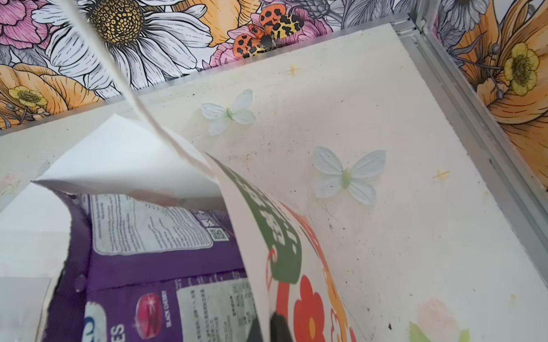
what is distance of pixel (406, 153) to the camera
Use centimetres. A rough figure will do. Approximately 42 cm.
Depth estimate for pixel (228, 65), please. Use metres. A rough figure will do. Approximately 0.60 m.
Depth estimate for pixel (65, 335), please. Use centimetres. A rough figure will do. Approximately 11 cm.
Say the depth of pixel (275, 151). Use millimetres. Approximately 464 mm.
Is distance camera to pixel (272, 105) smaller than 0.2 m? No.
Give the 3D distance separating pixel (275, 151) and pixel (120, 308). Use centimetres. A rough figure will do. Approximately 36 cm.
